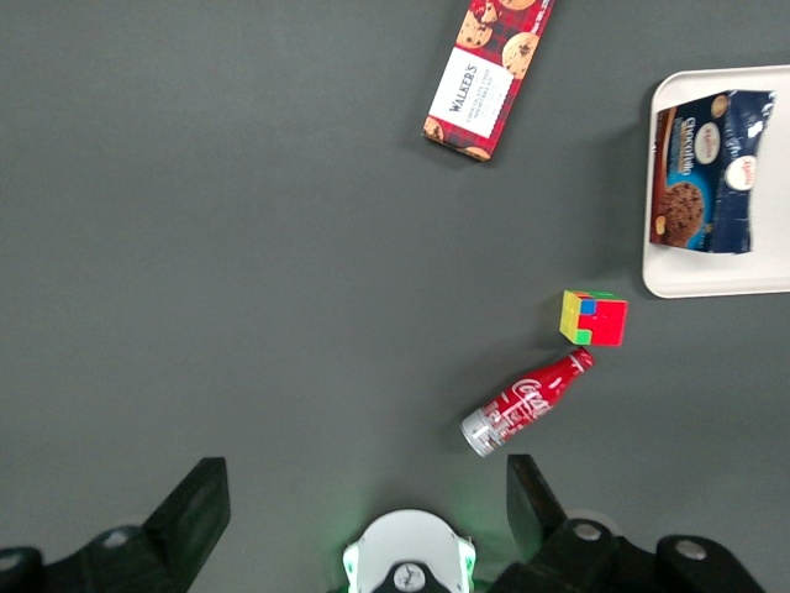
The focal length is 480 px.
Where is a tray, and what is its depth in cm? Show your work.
Pixel: (690, 279)
Endpoints: (715, 69), (715, 295)
Apparent span = 295 - 69 = 226 px
Physical span ≈ 25.9 cm
Distance from the camera = focal length · physical span / apparent span = 480 · 25.9 / 226 = 55.0 cm
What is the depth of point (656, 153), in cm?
53.9
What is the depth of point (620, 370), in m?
0.62
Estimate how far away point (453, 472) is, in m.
0.66
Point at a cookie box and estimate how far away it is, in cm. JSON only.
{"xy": [706, 172], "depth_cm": 46.0}
